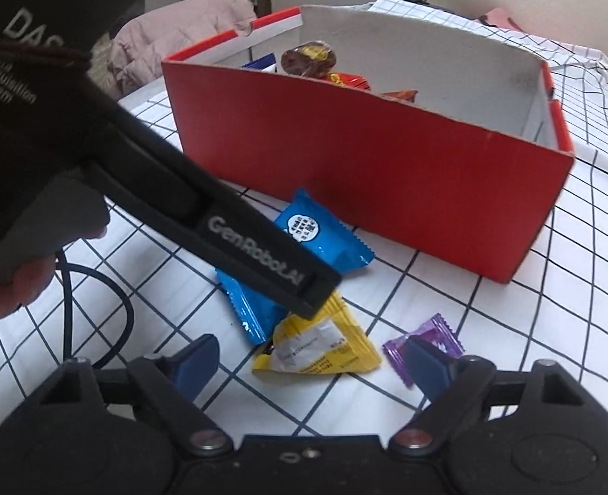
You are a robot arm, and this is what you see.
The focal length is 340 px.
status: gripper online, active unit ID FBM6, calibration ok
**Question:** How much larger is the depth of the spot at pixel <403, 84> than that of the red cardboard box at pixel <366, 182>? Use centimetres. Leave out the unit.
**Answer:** 13.7

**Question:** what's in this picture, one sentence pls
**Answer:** A gripper device is held over a few colourful wrapped packets on a checked cloth, with an open box behind them.

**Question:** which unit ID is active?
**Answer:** FBM6

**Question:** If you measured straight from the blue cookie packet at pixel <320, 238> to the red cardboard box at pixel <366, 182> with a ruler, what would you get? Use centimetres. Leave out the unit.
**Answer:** 4.5

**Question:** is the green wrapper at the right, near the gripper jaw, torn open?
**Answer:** That wrapper is purple, not green.

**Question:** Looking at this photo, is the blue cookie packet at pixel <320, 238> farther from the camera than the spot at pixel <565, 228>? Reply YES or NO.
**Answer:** NO

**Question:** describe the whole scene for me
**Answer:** Several shiny wrapped packets lie on a white cloth with a dark grid pattern, in front of an open box that holds more wrapped items. A black device arm with lettering on it reaches in from the left, and dark gripper parts fill the bottom edge. Part of a hand and a black cable are visible at the left.

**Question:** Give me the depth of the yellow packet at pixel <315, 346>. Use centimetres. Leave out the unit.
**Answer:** 16.2

